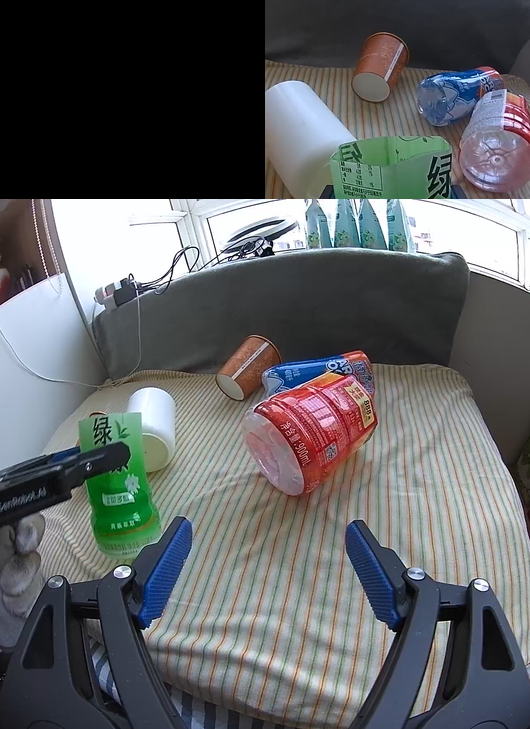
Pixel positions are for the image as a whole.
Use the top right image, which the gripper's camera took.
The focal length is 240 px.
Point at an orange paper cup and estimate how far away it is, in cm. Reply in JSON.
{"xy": [381, 66], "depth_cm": 28.8}
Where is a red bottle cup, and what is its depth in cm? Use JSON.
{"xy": [501, 150], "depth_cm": 20.3}
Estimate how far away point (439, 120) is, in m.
0.29
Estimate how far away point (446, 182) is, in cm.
10.2
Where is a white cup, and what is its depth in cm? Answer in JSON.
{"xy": [299, 138], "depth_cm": 16.3}
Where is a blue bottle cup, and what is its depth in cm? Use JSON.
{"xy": [452, 100], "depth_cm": 26.7}
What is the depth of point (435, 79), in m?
0.27
